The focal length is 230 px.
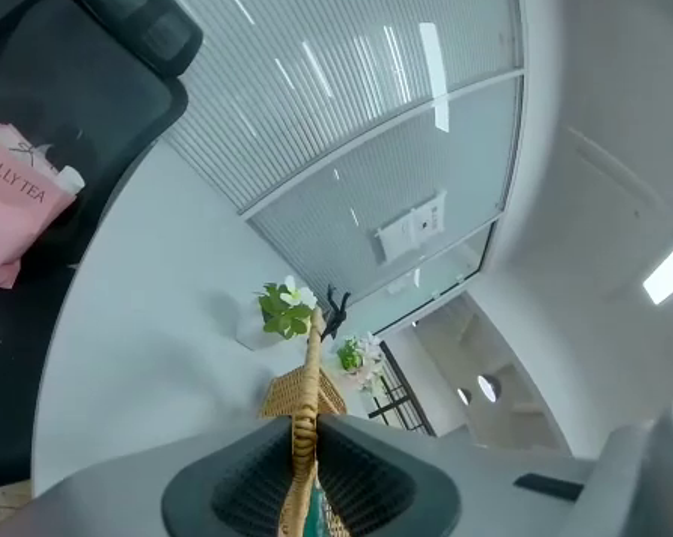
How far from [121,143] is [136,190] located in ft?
0.848

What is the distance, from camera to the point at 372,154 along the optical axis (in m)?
0.957

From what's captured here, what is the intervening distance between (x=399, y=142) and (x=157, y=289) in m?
1.064

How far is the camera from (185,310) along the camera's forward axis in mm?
270

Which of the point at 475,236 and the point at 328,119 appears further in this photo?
the point at 475,236

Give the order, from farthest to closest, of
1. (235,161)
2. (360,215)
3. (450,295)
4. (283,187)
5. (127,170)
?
(450,295) → (360,215) → (283,187) → (235,161) → (127,170)

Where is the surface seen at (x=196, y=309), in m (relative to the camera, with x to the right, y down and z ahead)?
(-0.207, 0.056, 0.294)

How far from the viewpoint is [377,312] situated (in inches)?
82.62

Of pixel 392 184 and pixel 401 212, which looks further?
pixel 401 212

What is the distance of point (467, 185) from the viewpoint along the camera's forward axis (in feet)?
4.440

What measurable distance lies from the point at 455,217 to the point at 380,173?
77.9cm

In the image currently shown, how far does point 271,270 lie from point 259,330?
49.1 cm

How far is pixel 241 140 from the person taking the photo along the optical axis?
2.259 ft

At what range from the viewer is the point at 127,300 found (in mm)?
184

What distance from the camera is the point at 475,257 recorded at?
2283 mm

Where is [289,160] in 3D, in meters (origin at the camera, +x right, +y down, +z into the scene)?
(-0.163, -0.409, 0.818)

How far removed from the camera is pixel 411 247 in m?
1.540

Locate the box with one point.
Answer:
[307,504]
